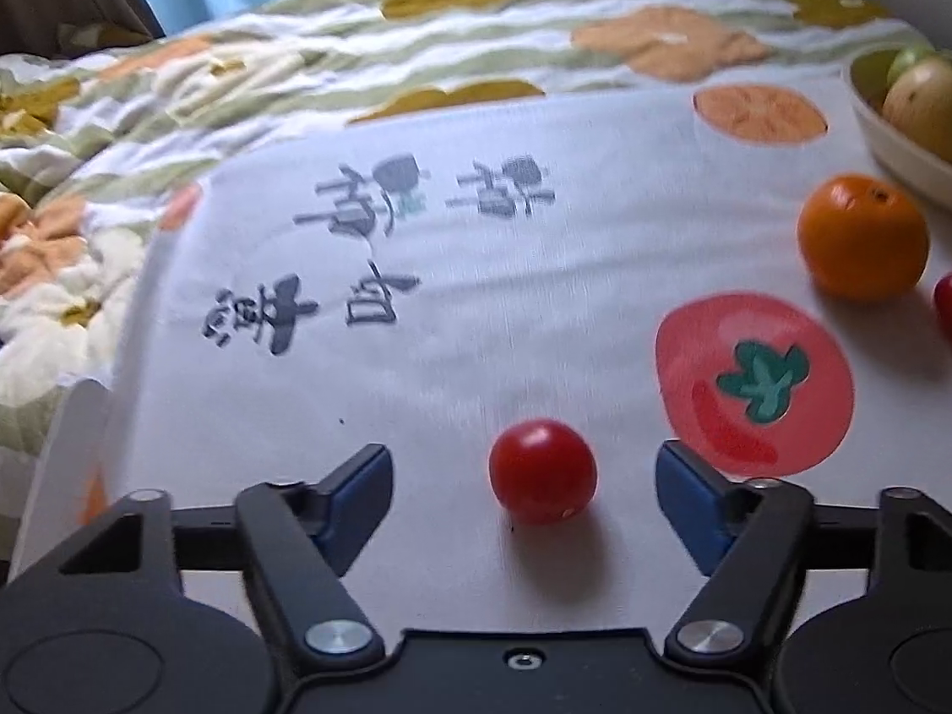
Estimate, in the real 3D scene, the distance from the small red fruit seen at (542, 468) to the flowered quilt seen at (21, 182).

100.4 cm.

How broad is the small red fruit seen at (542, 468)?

3.2 cm.

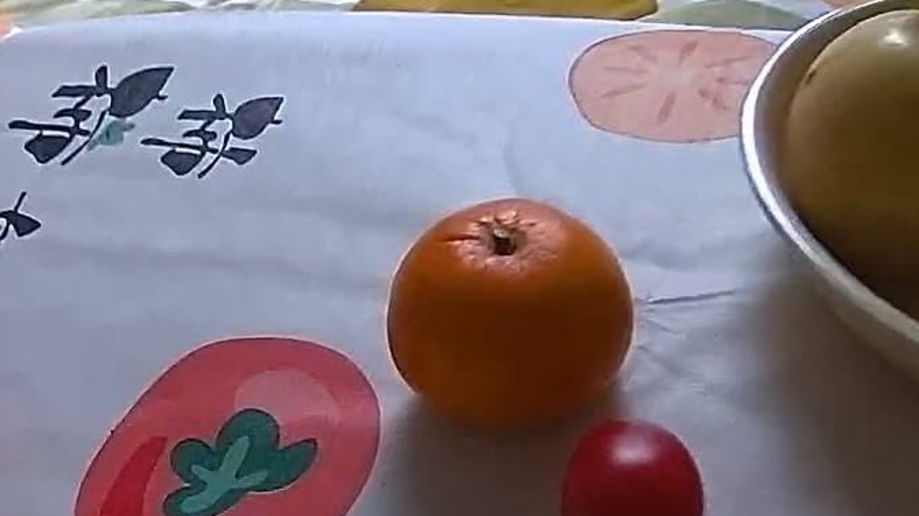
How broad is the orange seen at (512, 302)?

5.8 cm.

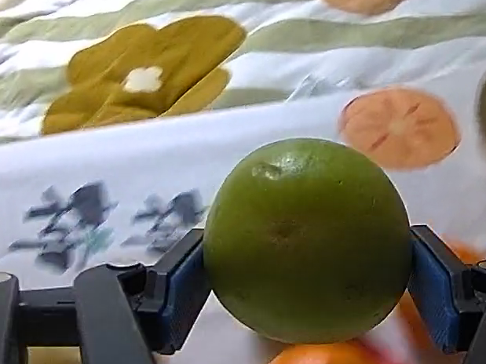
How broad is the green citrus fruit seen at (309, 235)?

4.7 cm.

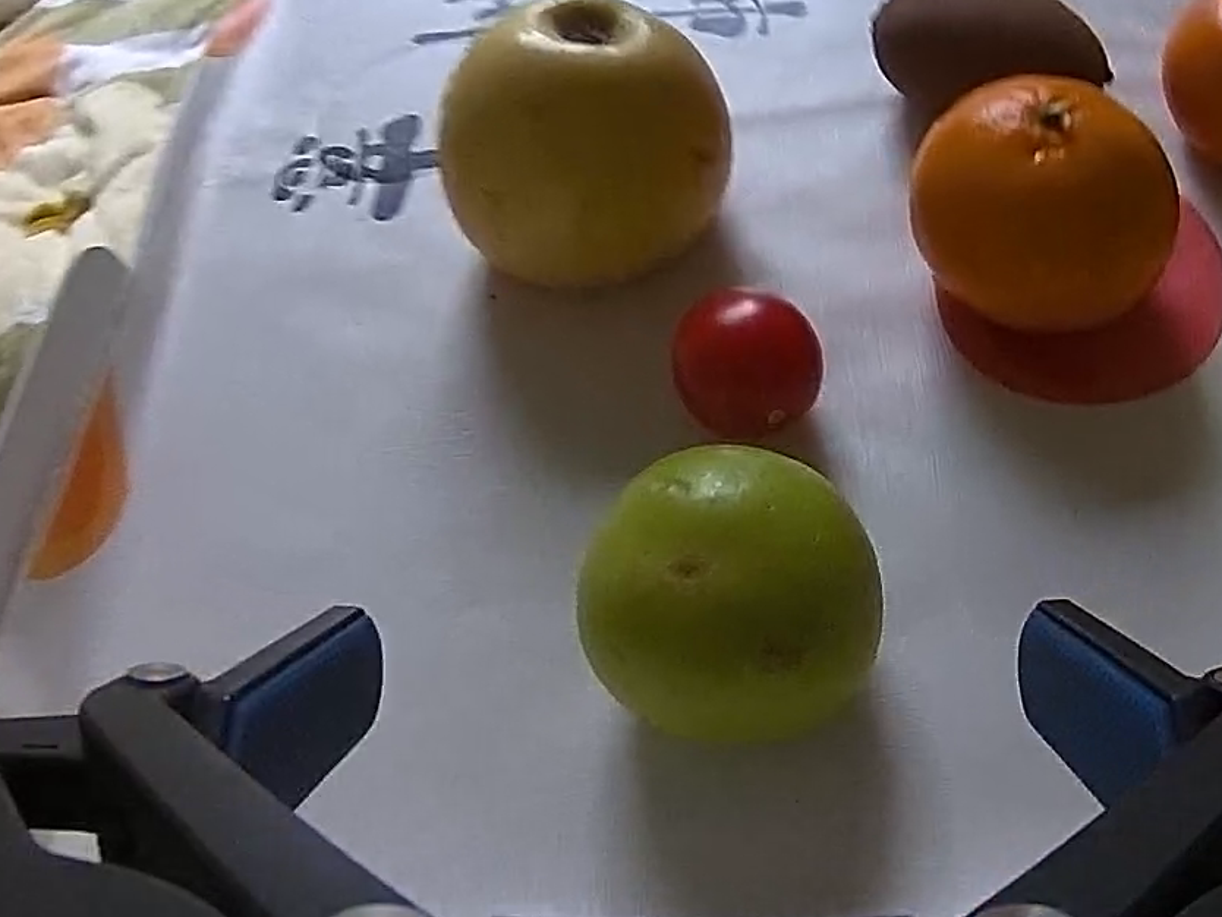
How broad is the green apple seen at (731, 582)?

5.1 cm.

